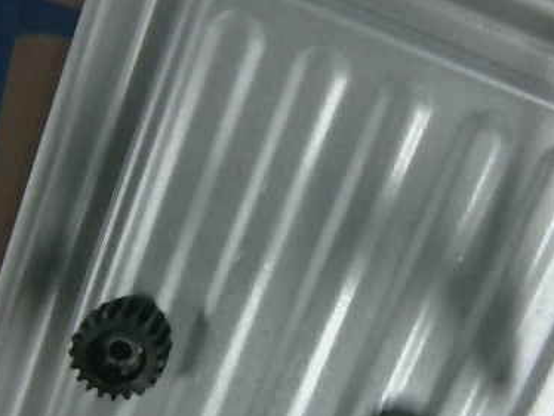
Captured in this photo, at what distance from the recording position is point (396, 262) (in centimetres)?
16.1

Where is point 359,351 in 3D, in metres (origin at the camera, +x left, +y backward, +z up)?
(-0.020, -0.165, -0.035)

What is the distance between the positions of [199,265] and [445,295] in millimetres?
59

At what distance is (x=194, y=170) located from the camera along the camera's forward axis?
0.531ft

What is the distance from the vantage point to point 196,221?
164mm

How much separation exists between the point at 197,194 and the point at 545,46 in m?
0.086

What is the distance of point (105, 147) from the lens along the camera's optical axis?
0.530 ft

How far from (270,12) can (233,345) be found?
0.079 meters

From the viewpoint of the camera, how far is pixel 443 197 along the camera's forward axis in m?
0.157

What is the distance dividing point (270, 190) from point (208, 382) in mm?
51

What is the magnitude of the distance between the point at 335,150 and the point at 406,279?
35mm

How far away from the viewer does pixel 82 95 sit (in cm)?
15.6

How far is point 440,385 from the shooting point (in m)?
0.165

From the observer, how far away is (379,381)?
16.6 centimetres

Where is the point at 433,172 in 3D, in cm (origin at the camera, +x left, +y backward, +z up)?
(-3.6, -15.7, 0.8)

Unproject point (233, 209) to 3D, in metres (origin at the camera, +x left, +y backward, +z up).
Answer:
(0.010, -0.162, 0.000)

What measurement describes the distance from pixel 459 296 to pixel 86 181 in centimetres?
9.2

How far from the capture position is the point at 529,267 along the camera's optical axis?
158 mm
